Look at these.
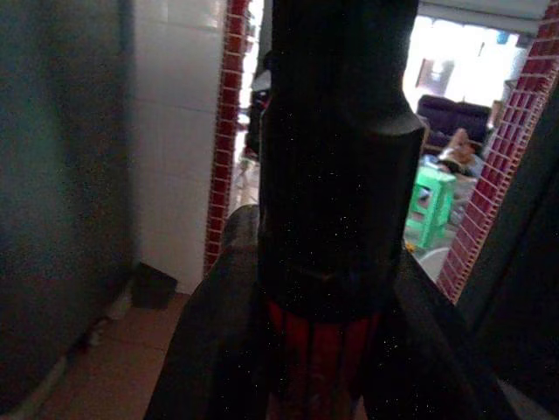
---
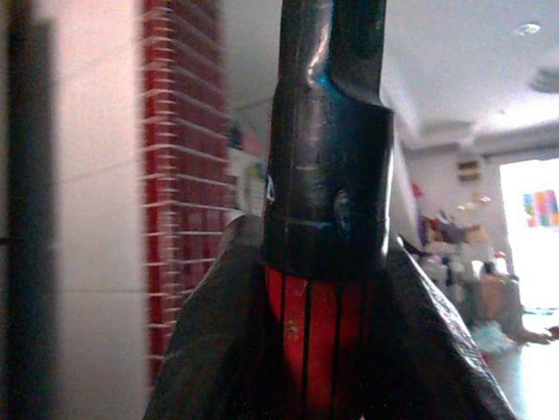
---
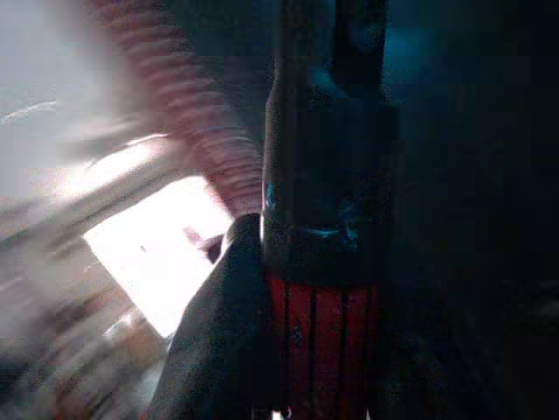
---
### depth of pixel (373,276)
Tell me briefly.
Approximately 0.06 meters.

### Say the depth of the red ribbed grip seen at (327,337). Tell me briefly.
About 0.06 meters.

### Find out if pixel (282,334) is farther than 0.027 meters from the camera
Yes

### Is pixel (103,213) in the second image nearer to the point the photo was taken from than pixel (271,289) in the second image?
No

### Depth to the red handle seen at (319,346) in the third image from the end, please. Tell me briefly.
I'd say 0.06 meters.

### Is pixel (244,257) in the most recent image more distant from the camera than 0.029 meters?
Yes

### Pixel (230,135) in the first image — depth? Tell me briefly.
The depth is 1.03 meters.

